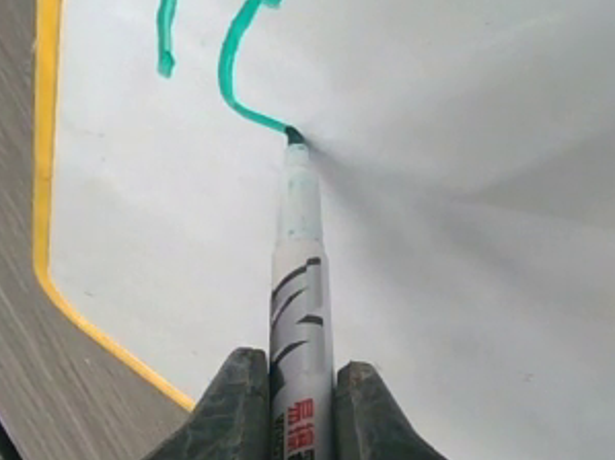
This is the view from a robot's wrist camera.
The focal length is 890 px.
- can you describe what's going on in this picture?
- a gripper is holding a marker with its tip against a white sheet or board, at the end of a curved green line. another short green stroke sits to the left. the white surface has a yellow border and rests on a grey, wood-grain surface.
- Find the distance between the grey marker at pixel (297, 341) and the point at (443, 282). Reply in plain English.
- Just about 0.052m.
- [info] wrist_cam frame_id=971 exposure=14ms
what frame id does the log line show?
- the frame id is 971.
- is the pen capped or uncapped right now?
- uncapped, tip exposed
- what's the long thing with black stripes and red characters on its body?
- it's a marker pen.
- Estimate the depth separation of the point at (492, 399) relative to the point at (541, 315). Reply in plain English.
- My estimate is 0.028m.
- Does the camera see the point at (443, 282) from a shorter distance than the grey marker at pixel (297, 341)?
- Nope
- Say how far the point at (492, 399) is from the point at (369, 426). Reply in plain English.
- It's about 0.097m.
